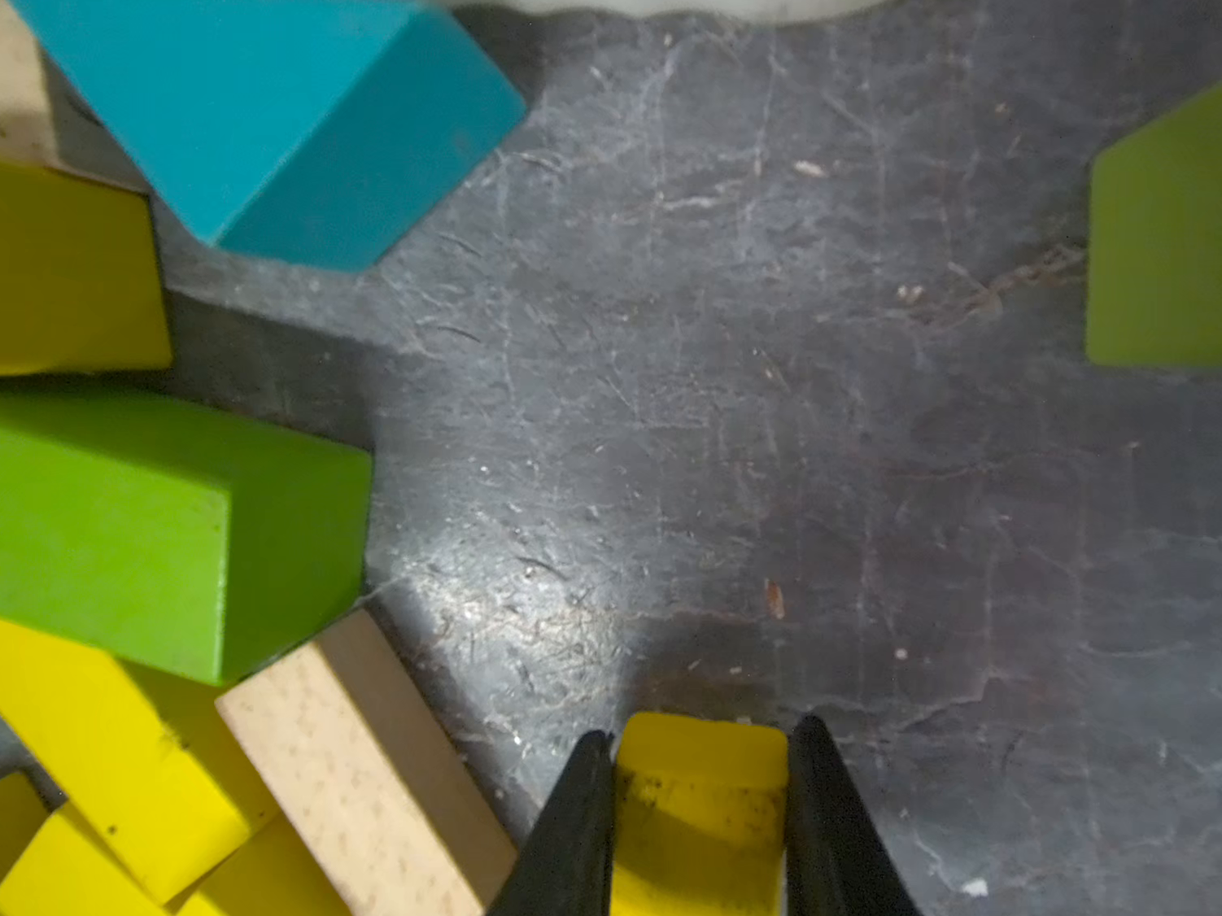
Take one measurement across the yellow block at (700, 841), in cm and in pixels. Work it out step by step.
Actual span ~ 2.5 cm
Edge pixels: (615, 838), (783, 844)
Span in the image = sqrt((783 - 615)**2 + (844 - 838)**2) = 168 px
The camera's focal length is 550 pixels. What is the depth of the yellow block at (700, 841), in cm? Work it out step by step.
Depth = focal length * actual span / span in the image = 550 * 2.5 / 168 = 8.2 cm
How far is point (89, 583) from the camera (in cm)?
7.9
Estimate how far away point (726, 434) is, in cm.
9.6
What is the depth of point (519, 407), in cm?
9.9
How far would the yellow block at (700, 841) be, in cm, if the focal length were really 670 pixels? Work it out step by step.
Depth = focal length * actual span / span in the image = 670 * 2.5 / 168 = 10.0 cm
